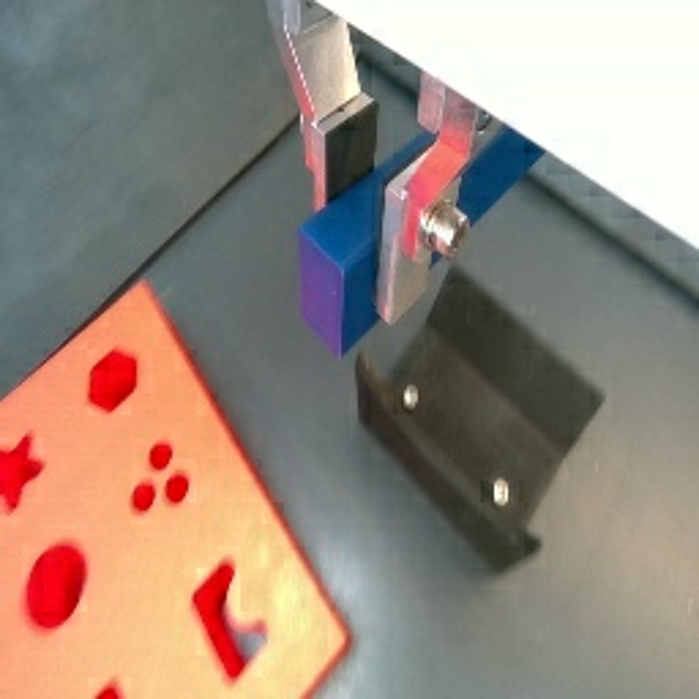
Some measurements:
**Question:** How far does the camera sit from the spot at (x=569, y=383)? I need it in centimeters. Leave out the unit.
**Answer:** 27.7

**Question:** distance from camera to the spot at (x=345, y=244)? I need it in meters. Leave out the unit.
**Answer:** 0.127

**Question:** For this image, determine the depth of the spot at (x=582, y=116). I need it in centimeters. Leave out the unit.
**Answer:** 6.4

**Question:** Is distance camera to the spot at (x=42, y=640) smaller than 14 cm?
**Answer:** no

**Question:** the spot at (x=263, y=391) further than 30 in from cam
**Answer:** no

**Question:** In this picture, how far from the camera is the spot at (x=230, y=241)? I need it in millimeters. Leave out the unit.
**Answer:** 380

